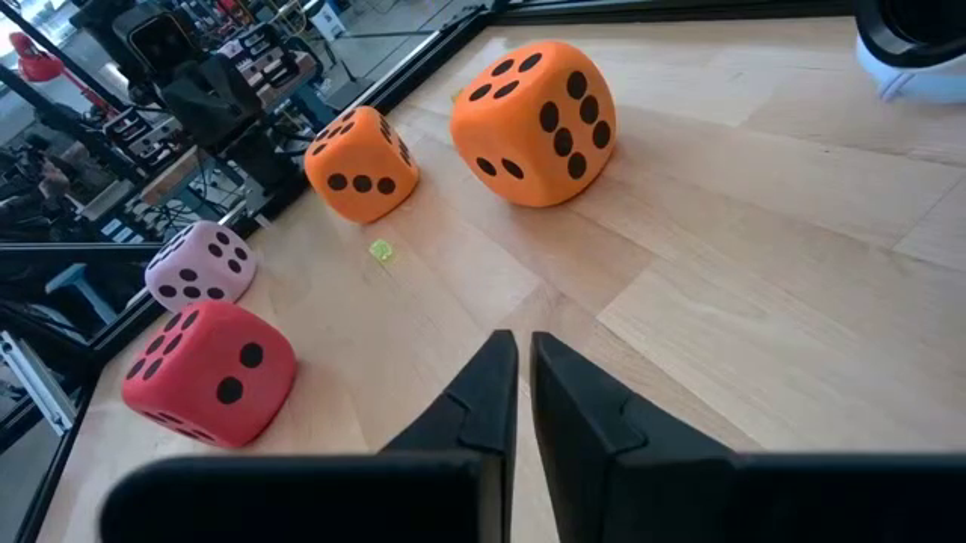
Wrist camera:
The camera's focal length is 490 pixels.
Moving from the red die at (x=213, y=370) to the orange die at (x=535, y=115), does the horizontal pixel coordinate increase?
yes
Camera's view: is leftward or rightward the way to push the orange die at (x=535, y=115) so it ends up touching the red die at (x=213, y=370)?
leftward
